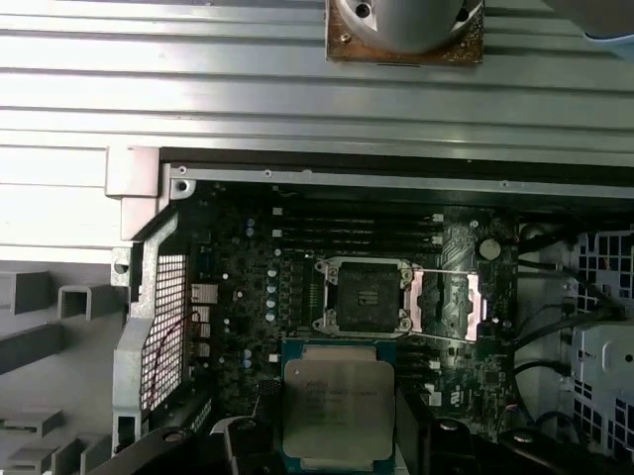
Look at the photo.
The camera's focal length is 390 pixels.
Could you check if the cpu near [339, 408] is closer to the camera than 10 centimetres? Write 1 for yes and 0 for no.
0
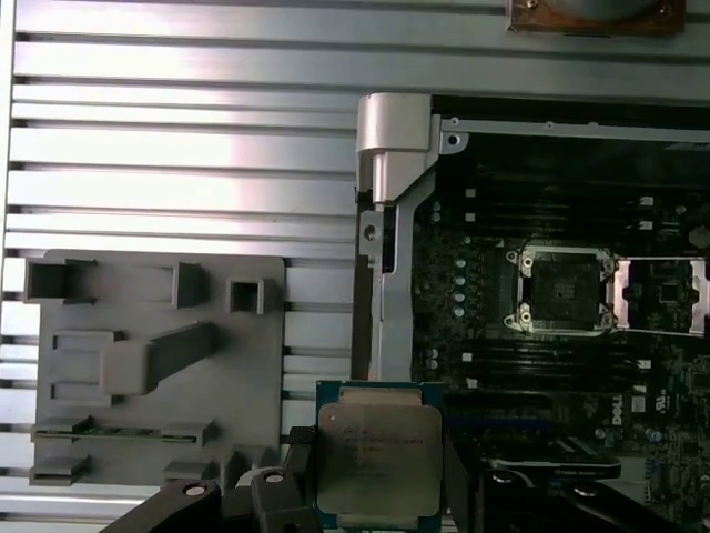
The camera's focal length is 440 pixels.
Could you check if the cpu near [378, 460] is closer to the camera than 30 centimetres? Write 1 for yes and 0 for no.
1
